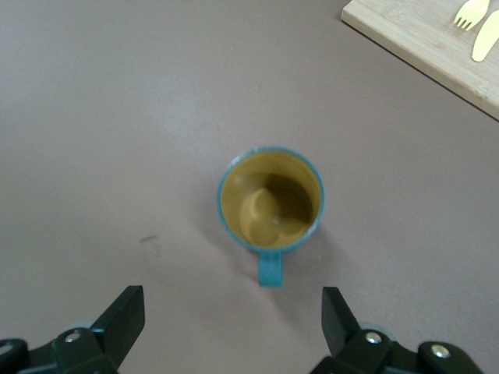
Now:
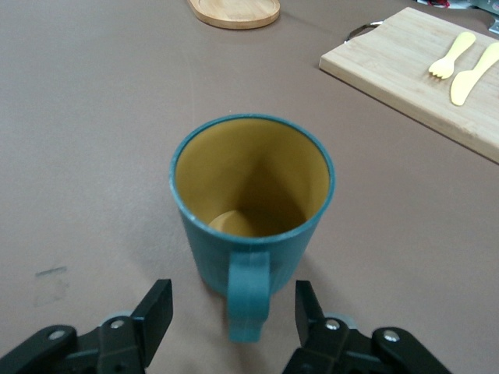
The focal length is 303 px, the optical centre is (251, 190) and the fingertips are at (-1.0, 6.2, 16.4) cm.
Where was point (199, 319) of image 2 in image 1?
[245, 266]
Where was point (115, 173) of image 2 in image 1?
[176, 148]
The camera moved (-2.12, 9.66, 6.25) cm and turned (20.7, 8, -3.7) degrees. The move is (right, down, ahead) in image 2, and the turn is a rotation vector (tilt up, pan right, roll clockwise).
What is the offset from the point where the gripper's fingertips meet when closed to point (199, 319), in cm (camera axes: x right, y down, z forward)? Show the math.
Same point in image 1: (245, 266)
Lens distortion: small
With the camera's turn undone = (245, 266) rotated by (-20.7, -8, 3.7) degrees = (187, 401)
Disparity in y = 401 − 319 = 82 px
Pixels from centre = 401 − 190 = 211 px
Depth = (focal length × move down − pixels from centre × move ahead) / disparity = (303 × 9.66 − 211 × 6.25) / 82 = (2926.98 − 1318.75) / 82 = 1608.23 / 82 = 19.6 cm
Right of the camera = (x − centre x) × depth / focal length = (199 − 251) × 19.6 / 303 = -3.4 cm
Down from the camera = (y − centre y) × depth / focal length = (319 − 190) × 19.6 / 303 = 8.3 cm
From the fingertips = (right, down, depth) − fingertips = (-3.4, 8.3, 19.6) − (-1.0, 6.2, 16.4) = (-2.4, 2.1, 3.2) cm
Would closing now pinch that exact spot? no
